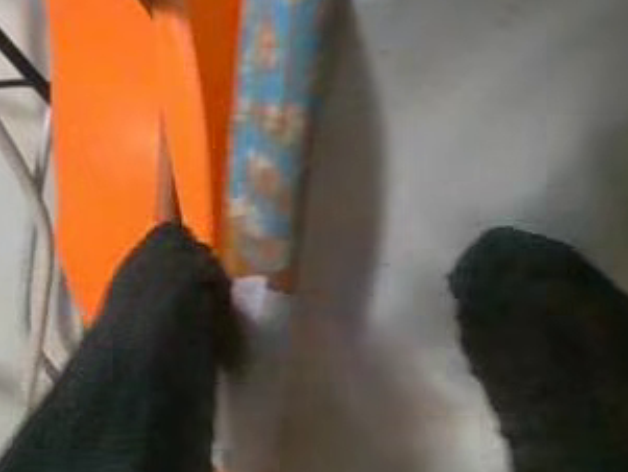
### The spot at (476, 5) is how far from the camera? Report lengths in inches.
About 3.0 in

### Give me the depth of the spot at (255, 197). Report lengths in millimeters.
About 86 mm

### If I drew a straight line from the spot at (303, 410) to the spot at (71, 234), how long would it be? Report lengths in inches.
About 9.6 in

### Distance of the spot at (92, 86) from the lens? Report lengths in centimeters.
About 32.2 cm

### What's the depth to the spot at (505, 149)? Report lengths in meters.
About 0.092 m

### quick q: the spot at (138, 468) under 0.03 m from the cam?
Nope

